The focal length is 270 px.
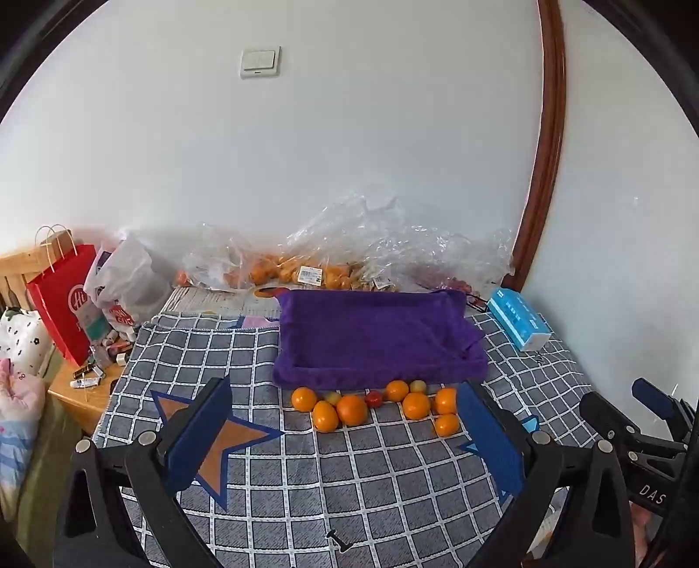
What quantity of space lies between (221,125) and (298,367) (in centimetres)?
55.0

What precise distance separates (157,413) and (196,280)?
1.013 feet

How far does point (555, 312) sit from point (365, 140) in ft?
2.264

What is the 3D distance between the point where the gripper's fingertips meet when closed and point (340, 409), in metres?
0.211

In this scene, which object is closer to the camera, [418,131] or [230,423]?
[230,423]

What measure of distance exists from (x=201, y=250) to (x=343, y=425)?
14.96 inches

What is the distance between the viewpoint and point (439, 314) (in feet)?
1.776

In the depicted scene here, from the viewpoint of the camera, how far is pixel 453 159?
0.572 metres

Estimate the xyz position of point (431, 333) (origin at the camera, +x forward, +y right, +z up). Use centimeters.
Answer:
(48.9, 16.4, -5.6)

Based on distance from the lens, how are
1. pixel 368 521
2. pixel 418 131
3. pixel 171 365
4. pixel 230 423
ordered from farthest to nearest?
pixel 418 131 → pixel 171 365 → pixel 230 423 → pixel 368 521

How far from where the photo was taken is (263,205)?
0.590 metres

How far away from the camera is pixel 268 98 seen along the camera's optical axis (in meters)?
0.448

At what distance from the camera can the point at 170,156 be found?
477 millimetres

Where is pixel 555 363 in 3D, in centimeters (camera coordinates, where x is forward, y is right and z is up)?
(44.1, 45.6, -13.0)

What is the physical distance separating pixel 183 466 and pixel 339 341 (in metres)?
0.402

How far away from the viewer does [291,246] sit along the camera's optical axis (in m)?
0.590

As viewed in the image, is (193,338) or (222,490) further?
(193,338)

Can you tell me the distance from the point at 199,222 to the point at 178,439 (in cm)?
65.9

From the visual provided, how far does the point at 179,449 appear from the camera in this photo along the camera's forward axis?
0.061 meters

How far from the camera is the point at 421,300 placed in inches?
22.04

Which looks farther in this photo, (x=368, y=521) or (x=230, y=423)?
(x=230, y=423)

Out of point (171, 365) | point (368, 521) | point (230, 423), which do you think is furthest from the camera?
point (171, 365)

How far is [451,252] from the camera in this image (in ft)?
1.713

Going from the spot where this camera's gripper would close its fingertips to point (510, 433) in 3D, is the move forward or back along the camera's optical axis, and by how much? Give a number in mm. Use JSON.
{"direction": "back", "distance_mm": 64}

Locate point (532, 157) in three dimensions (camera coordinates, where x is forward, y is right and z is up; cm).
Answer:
(56.8, 55.9, 43.6)

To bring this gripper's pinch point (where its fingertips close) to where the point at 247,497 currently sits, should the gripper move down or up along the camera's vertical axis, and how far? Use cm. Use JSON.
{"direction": "down", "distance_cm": 17.6}

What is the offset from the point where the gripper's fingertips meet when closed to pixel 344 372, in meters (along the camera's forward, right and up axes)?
(0.232, -0.001, -0.060)
